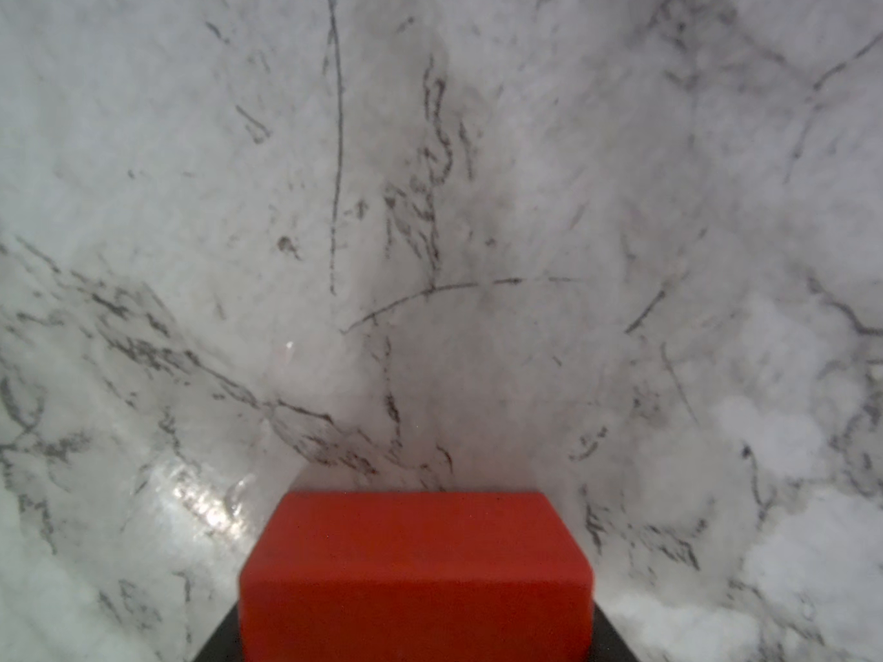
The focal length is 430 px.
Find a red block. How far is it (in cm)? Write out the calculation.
Pixel: (415, 603)
Edge pixels: (239, 611), (591, 609)
Apparent size = √((591 − 239)² + (611 − 609)²) = 352 px
Physical size ≈ 5.9 cm
Depth = focal length × physical size / apparent size = 430 × 5.9 / 352 = 7.2 cm
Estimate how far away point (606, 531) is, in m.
0.104
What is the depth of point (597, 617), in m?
0.081
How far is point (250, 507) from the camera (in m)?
0.101
